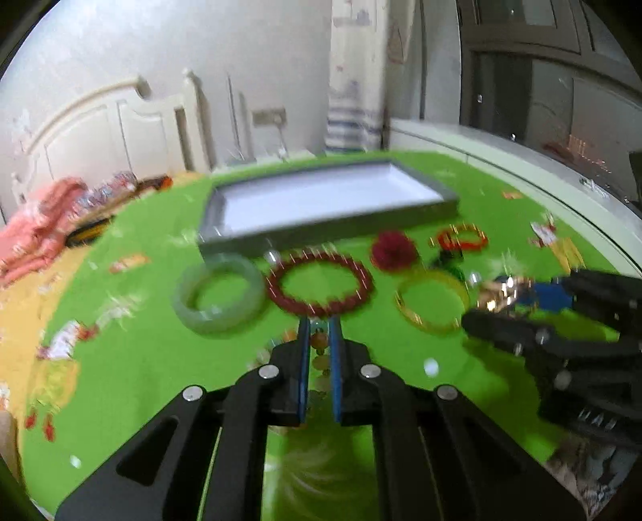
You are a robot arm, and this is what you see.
**Question:** Does point (235,252) lie beyond 10 cm of the camera? (Y/N)
**Answer:** Y

**Question:** Estimate the camera's range to point (178,318).
**Answer:** 17.7 cm

**Question:** What distance is there between point (178,318) and point (478,386)?
**Answer:** 22.7 cm

**Question:** camera to point (252,333) distance pls
**Answer:** 16.6 cm

**Question:** I need to know which is nearer the camera, point (482,243) or point (494,360).
**Answer:** point (494,360)

**Question:** Given point (478,386) and point (457,264), return the one closer to the camera.
**Answer:** point (478,386)

